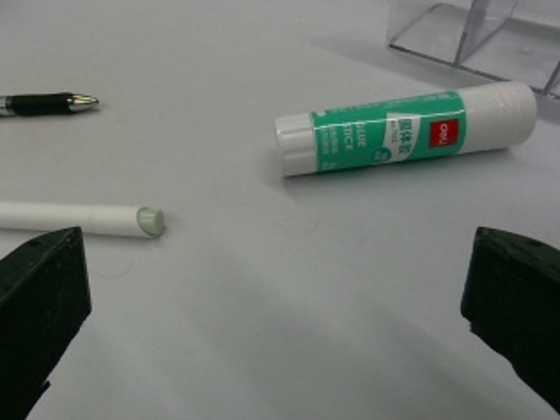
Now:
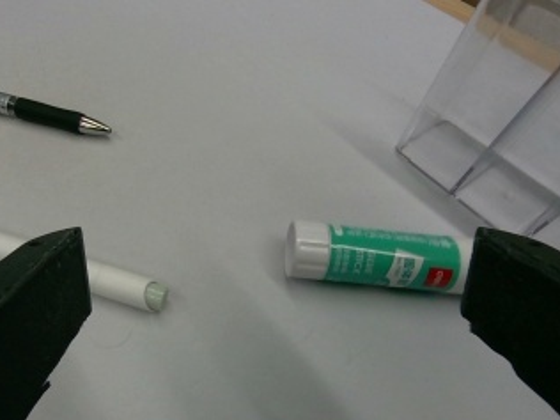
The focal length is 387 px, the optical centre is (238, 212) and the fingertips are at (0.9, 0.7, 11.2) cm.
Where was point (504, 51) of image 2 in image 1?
out of view
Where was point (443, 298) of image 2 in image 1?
[458, 161]
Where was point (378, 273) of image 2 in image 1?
[374, 145]
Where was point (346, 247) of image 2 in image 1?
[331, 125]
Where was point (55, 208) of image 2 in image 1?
[57, 175]
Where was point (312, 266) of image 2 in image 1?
[300, 154]
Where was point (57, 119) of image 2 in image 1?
[50, 105]
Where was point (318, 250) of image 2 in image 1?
[300, 135]
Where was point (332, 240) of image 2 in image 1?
[315, 122]
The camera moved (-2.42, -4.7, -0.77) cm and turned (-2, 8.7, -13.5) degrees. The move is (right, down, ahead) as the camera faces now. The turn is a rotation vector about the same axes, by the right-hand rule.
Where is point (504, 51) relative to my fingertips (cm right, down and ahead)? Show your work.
Match in image 1: out of view, so can't triangulate
Depth ≈ 17.2 cm
Right of the camera ≈ 12.0 cm
Down from the camera ≈ -7.2 cm
From the fingertips = (right, down, depth) - fingertips = (12.0, -7.2, 17.2) - (0.9, 0.7, 11.2) = (11.1, -7.9, 6.0) cm
Is that point where the fingertips would close? no
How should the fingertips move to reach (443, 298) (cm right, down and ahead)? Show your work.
Match in image 1: (458, 161)
Lens distortion: small
With the camera's turn undone = (458, 161) rotated by (2, -8.7, 13.5) degrees = (394, 194)
Parallax in y = 194 - 298 = -104 px
Pixels from centre = 194 - 212 = -18 px
Depth = (focal length · move down - pixels from centre · move ahead) / parallax = (387 · (-4.7) - (-18) · (-0.77)) / (-104) = (-1818.9 - 13.86) / (-104) = -1832.76 / (-104) = 17.6 cm
Right of the camera = (x - centre x) · depth / focal length = (443 - 238) · 17.6 / 387 = 9.3 cm
Down from the camera = (y - centre y) · depth / focal length = (298 - 212) · 17.6 / 387 = 3.9 cm
From the fingertips = (right, down, depth) - fingertips = (9.3, 3.9, 17.6) - (0.9, 0.7, 11.2) = (8.4, 3.2, 6.4) cm
Is that point where the fingertips would close? no
